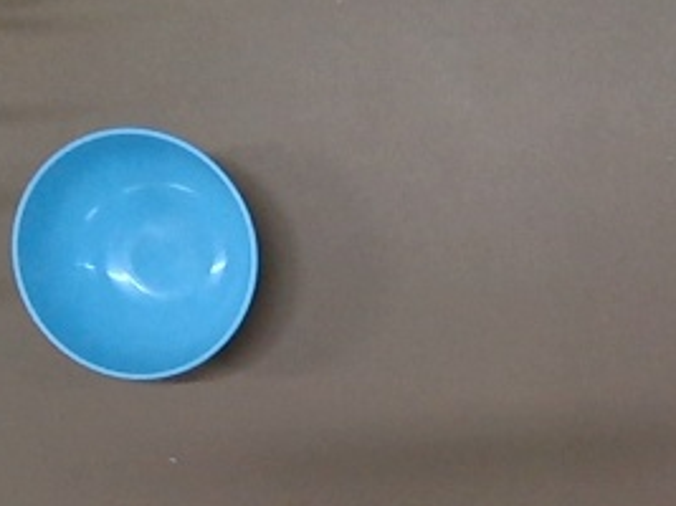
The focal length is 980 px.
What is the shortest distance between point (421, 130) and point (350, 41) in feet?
0.207

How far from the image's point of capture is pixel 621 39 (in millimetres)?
553

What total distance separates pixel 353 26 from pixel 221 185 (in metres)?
0.119

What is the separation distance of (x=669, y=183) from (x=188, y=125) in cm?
27.7

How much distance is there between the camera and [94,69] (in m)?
0.604

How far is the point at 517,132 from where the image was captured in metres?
0.563

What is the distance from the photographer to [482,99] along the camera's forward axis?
1.858 ft

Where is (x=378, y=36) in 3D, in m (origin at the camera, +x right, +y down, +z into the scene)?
(0.024, -0.120, 0.576)

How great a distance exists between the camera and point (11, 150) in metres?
0.613

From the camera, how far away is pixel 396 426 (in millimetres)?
576

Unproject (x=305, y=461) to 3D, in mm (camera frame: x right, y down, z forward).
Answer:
(-20, 125, 585)

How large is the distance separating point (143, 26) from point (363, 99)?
0.132 m

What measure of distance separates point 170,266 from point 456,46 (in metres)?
0.206

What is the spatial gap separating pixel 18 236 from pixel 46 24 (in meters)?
0.130

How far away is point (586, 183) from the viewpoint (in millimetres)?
556

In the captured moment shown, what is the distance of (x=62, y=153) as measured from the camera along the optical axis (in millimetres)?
558

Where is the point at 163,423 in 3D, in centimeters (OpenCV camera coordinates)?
(-10.4, 10.4, 60.0)

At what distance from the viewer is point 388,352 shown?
576 mm
